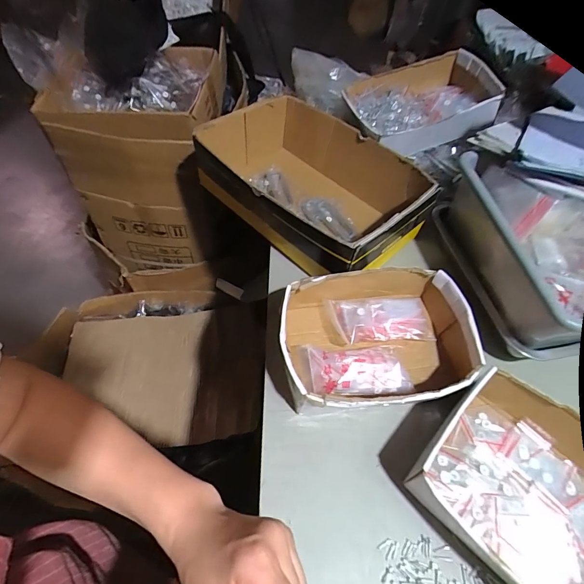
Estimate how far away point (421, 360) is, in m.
0.423
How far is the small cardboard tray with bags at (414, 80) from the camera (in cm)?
65.1
